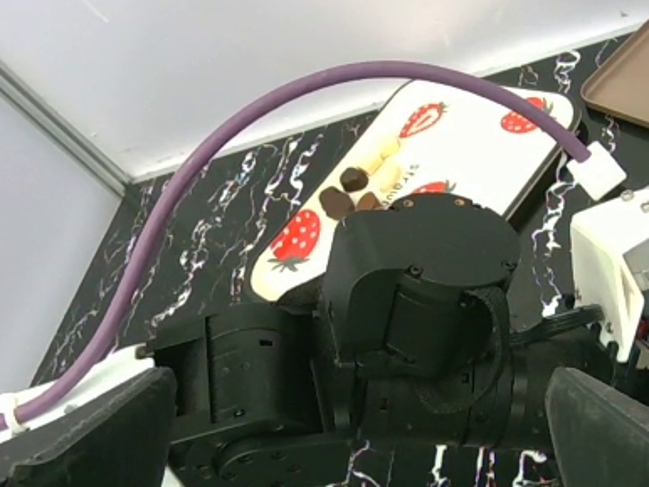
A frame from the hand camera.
What's the depth to point [634, 294]? No need to be exact.
It's about 10 inches away.

Could you check which is nearer to the camera, point [59, 293] or point [71, 418]?
The nearer one is point [71, 418].

how far away is point [313, 329] from the camera in this shot
No need to be exact.
Estimated at 12 inches.

Find the depth of point [162, 351]. No need to be exact.
Depth: 11 inches.

Looking at this photo, what's the depth of point [411, 99]? No need to be exact.
About 32 inches from the camera.

If you stretched a string from point [411, 99] straight to point [313, 329], how long would it be? No need to be exact.
I'd say 23 inches.

How far into the scene is point [226, 9], counting from the camera? No need to be exact.
It's 33 inches away.

